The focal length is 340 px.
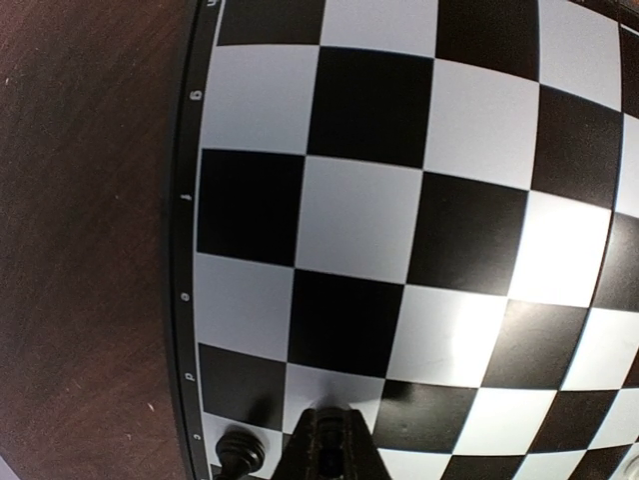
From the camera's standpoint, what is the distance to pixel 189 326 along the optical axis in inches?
4.14

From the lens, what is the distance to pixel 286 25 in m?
0.08

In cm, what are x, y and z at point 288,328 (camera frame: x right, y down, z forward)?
(-1.2, 2.4, 10.0)

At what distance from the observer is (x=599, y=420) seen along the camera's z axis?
92 mm

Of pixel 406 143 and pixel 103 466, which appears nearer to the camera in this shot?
pixel 406 143

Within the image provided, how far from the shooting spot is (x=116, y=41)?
10.4cm

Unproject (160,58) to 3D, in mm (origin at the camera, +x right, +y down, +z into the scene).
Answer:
(-64, -73, 103)

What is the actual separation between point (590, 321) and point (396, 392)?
0.228 feet

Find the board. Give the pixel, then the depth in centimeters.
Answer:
(359, 214), 9.0 centimeters

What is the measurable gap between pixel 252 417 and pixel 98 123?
0.13m

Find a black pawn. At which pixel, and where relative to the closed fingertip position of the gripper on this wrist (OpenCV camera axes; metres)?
(241,453), offset (-0.033, 0.022, 0.013)

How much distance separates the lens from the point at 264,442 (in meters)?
0.11

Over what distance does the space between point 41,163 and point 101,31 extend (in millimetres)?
70

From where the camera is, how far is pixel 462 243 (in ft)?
0.29

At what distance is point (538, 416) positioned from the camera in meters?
0.10

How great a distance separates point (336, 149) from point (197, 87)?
0.05 m

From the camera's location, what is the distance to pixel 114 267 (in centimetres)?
12.5

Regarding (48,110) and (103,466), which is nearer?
(48,110)
